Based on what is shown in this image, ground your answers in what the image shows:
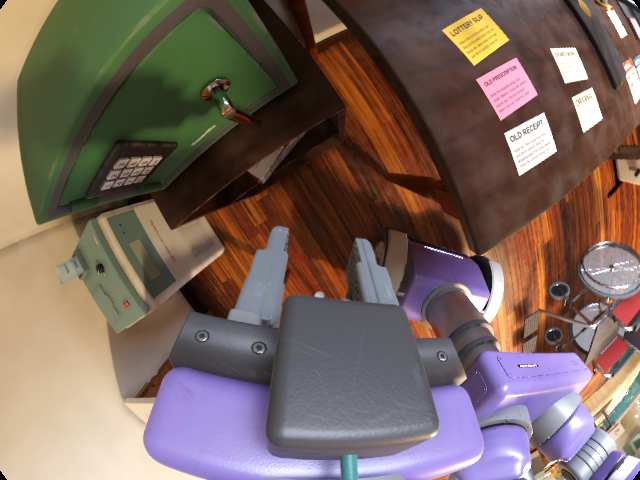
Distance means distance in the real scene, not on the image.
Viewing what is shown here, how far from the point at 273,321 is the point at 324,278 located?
3.499 feet

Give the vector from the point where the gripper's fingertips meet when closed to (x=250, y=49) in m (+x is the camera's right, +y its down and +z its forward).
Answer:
(-0.074, -0.212, 0.032)

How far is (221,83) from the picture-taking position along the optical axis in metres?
0.219

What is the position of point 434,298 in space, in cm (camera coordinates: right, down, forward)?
(37.3, 19.1, 69.8)

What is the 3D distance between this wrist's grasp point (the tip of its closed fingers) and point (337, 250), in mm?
937

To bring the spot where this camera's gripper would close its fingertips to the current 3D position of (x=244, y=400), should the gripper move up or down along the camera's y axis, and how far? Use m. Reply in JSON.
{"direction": "down", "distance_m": 0.033}

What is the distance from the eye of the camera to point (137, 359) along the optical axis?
0.734m

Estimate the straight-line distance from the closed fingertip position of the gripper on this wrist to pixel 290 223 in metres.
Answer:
0.928

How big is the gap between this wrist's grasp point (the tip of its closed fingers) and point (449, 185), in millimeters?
182

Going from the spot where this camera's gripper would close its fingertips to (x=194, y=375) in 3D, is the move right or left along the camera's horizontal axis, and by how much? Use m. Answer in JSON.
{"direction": "left", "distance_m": 0.033}

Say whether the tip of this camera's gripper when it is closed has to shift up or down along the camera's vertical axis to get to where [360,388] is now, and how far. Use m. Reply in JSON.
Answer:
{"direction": "down", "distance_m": 0.019}

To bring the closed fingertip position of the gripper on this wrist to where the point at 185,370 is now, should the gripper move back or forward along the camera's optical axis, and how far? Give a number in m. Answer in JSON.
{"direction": "back", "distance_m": 0.108}

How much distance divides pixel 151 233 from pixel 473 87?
0.931m

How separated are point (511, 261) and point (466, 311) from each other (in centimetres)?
79.1

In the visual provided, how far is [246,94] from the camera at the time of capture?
291mm

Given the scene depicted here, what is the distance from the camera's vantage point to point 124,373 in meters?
0.638

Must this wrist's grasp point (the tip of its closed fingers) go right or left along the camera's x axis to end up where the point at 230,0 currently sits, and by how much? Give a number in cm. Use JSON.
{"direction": "left", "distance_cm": 6.9}

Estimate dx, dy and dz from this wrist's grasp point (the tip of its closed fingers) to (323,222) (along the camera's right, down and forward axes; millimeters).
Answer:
(16, -85, 899)

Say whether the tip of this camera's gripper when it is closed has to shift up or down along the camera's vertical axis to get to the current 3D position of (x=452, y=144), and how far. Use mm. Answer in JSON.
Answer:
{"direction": "up", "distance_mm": 109}

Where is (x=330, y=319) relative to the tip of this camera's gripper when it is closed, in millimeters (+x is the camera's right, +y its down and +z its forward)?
(3, 10, -108)
